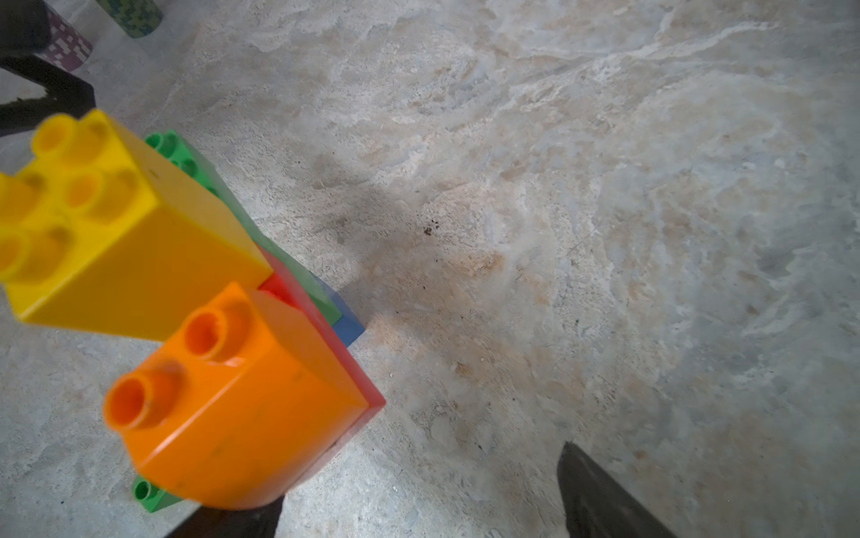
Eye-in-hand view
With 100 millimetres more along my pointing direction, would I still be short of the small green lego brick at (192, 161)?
no

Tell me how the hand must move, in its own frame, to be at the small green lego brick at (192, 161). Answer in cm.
left: 7.5 centimetres, up: 7.7 centimetres, forward: 4.4 centimetres

